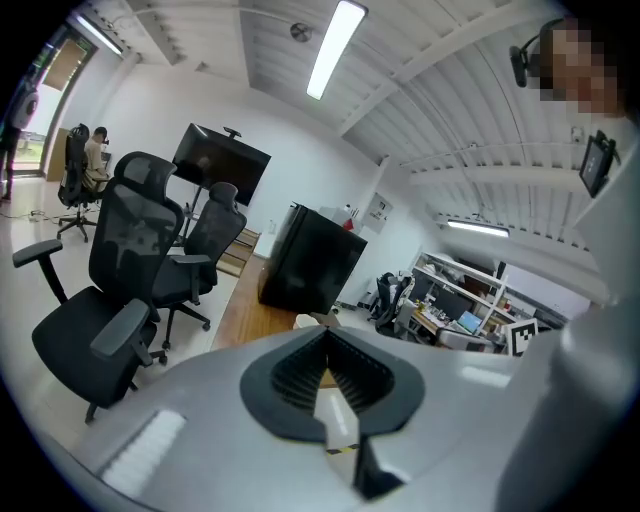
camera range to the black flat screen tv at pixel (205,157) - 135.7cm
